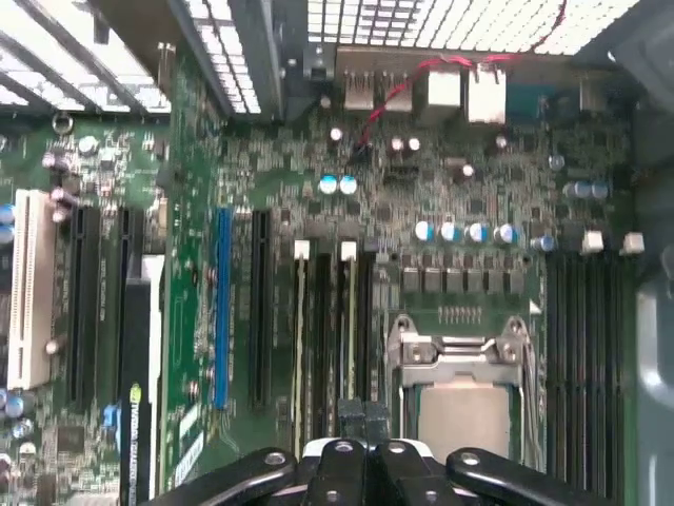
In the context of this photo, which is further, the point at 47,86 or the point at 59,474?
the point at 59,474

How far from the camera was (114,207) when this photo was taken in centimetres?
19.6

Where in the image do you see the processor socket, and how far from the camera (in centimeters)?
(458,365), 19.7 centimeters

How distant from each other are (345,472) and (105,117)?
0.624 feet

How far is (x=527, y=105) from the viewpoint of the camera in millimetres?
204

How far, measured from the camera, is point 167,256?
127 mm

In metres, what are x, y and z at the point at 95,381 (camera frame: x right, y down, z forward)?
(-0.112, 0.057, 0.193)

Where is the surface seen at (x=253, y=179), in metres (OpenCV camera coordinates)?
(-0.039, -0.038, 0.201)

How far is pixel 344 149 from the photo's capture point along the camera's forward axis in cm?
20.3

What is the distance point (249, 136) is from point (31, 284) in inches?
4.59

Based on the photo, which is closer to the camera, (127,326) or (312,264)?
(127,326)

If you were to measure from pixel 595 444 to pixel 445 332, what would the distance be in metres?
0.093

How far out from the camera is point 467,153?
20.7cm

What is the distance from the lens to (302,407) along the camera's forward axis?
0.195 m

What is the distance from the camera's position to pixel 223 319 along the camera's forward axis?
0.189 metres

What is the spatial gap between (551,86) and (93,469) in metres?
0.278

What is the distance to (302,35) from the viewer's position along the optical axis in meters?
0.160

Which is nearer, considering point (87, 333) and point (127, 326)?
point (127, 326)
